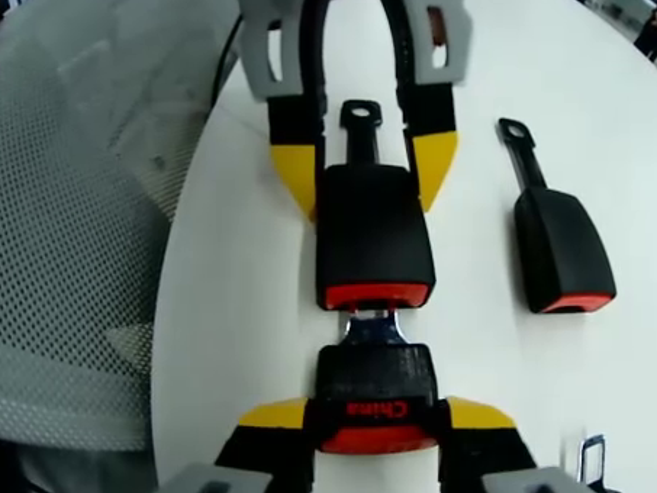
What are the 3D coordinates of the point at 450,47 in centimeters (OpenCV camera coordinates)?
(4.6, -8.2, 9.9)

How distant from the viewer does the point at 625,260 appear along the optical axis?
14.5 centimetres

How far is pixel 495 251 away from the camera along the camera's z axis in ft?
0.50

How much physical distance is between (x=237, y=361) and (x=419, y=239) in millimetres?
101

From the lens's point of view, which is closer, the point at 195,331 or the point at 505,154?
the point at 195,331

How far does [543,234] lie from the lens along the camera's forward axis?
0.426ft

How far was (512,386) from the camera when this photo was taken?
4.71 inches

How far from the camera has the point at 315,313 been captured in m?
0.14

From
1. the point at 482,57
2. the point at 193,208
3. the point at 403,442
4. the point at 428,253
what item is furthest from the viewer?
the point at 482,57

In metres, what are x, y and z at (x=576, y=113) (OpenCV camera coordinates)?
(0.251, -0.147, 0.221)

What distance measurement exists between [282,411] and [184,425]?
7.1 cm

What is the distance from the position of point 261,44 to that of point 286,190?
0.285 ft

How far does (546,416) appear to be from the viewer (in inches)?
4.31

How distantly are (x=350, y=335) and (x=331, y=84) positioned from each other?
19.4cm

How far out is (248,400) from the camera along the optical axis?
0.12 m

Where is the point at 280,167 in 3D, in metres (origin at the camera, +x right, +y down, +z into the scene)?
(-0.023, -0.037, 0.140)

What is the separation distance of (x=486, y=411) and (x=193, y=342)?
0.435 ft

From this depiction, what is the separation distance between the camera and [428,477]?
10.4 centimetres

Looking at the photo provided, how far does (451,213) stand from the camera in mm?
165

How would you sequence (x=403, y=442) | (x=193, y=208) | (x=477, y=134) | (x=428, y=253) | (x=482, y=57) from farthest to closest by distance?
(x=482, y=57) > (x=477, y=134) > (x=193, y=208) > (x=428, y=253) > (x=403, y=442)

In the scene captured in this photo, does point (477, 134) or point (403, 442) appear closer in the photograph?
point (403, 442)

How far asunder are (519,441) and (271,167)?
18.4 centimetres

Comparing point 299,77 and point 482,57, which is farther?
point 482,57
